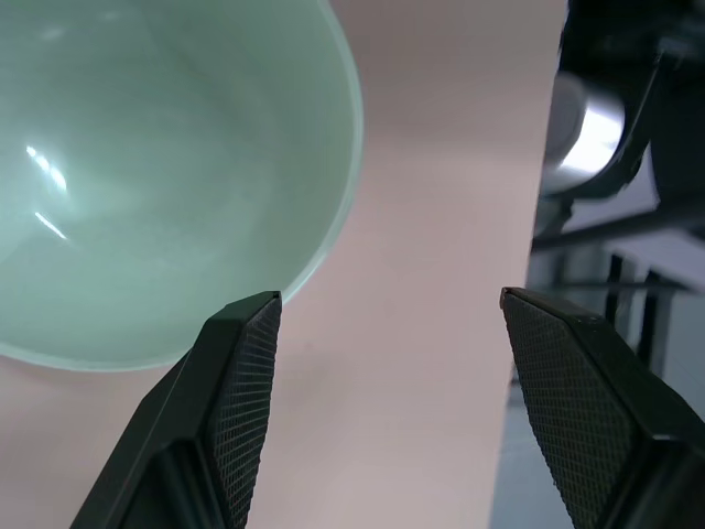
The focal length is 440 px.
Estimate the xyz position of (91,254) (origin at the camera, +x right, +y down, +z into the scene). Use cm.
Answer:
(-8.7, -0.4, 14.4)

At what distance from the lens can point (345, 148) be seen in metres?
0.119

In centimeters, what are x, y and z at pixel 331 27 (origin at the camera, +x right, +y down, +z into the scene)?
(-0.5, -6.1, 10.9)

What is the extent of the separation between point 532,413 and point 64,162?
15.8 centimetres

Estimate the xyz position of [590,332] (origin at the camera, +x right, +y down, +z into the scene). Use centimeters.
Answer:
(4.0, 1.1, 7.3)

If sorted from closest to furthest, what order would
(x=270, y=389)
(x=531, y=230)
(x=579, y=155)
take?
(x=270, y=389), (x=531, y=230), (x=579, y=155)

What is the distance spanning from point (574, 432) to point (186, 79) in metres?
0.153

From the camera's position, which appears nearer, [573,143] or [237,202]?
[237,202]

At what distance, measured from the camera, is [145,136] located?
0.486ft

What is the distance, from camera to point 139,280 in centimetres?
14.6

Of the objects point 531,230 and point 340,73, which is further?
point 531,230

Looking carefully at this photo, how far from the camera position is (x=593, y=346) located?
0.230 ft

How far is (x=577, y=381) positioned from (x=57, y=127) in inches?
6.54

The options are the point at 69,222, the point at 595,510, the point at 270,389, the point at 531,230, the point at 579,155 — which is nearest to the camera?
the point at 595,510

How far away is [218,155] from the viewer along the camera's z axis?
15.3 centimetres

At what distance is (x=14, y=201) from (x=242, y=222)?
7.2cm

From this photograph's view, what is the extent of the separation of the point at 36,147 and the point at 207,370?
0.406ft

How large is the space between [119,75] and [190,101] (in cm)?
2.4

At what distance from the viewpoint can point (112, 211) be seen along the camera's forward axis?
14.8cm

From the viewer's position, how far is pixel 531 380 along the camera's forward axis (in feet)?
0.291

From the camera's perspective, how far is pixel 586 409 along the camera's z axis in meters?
0.068

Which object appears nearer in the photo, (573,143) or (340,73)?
(340,73)

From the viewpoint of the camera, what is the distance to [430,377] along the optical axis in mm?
184
